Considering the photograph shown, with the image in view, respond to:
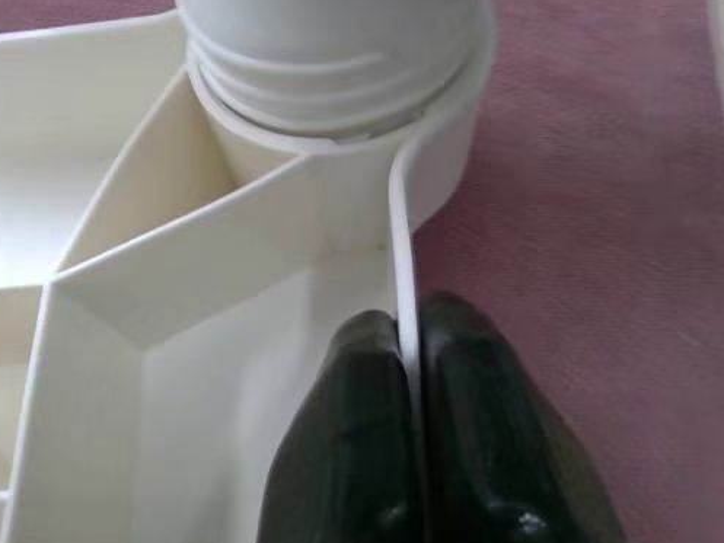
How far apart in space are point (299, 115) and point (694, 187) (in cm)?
12.1

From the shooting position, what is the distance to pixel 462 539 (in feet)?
0.201

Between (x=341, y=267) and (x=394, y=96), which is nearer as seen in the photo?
(x=394, y=96)

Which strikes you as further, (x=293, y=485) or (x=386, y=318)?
(x=386, y=318)

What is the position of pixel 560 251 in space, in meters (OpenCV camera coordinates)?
(0.053, -0.005, 0.160)

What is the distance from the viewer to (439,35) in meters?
0.103

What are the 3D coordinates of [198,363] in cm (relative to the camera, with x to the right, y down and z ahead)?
(-4.0, 2.2, 14.5)

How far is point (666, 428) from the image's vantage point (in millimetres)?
138

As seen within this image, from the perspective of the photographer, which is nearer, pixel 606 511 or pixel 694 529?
pixel 606 511

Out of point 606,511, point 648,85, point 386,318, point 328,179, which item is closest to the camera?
point 606,511

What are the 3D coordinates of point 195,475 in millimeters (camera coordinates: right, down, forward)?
(-37, 46, 134)

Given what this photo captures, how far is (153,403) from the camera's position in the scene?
0.142 metres

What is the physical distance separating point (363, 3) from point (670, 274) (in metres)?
0.110

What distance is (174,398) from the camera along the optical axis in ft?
0.466

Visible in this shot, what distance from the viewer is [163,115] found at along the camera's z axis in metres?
0.139

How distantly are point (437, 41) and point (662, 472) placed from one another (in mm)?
106

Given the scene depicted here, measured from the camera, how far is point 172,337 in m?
0.146

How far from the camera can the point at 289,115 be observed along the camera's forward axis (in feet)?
0.362

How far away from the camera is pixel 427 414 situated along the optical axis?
71 mm

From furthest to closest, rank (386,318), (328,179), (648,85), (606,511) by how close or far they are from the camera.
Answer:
(648,85) > (328,179) > (386,318) > (606,511)

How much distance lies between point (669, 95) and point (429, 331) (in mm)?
152

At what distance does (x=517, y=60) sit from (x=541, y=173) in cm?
4.6

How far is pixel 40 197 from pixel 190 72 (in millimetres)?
95
